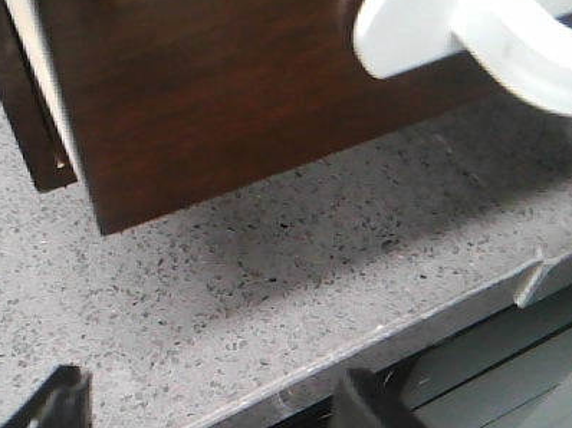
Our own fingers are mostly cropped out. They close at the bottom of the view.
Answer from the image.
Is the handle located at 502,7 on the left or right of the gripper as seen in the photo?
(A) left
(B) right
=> B
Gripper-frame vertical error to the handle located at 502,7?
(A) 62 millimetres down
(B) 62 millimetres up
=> B
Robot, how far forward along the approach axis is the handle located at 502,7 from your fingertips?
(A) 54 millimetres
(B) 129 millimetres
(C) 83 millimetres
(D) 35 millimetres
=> D
